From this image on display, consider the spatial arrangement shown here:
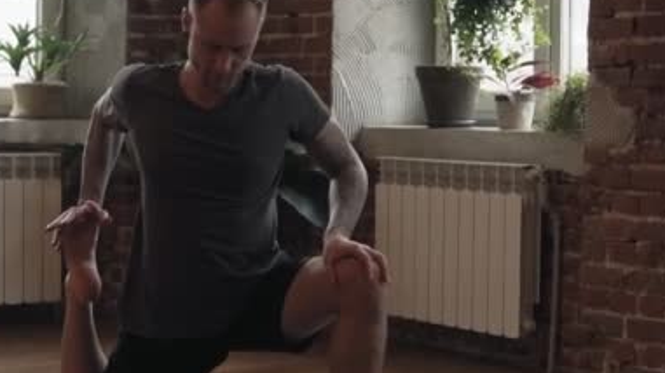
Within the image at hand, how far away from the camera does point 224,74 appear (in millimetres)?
3220

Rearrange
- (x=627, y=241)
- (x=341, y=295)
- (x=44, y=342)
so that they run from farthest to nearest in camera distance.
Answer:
(x=44, y=342)
(x=627, y=241)
(x=341, y=295)

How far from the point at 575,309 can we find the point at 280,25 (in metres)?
1.80

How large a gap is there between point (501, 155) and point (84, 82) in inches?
74.7

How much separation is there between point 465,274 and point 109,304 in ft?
5.61

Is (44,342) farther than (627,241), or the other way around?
(44,342)

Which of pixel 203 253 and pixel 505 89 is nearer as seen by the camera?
pixel 203 253

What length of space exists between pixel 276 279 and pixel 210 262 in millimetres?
144

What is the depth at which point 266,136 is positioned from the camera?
11.0 feet

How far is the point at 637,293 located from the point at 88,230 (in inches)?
76.9

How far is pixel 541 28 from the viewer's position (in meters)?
5.53

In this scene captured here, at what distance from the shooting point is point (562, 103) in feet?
16.5

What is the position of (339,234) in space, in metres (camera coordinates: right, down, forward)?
(0.01, 0.10, 3.22)

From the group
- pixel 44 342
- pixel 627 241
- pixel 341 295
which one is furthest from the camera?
pixel 44 342

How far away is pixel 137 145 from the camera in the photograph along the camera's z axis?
3.39 meters

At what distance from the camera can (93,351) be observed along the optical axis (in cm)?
349

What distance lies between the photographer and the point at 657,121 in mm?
4562

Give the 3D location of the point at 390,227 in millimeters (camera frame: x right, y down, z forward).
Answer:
(205, 146, 5581)

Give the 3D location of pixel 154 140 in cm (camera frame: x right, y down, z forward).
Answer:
(-38, -10, 334)

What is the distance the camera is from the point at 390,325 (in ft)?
19.3

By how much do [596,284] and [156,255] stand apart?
6.13 ft

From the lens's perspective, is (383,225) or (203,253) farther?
(383,225)

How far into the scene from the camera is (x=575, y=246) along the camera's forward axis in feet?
16.6
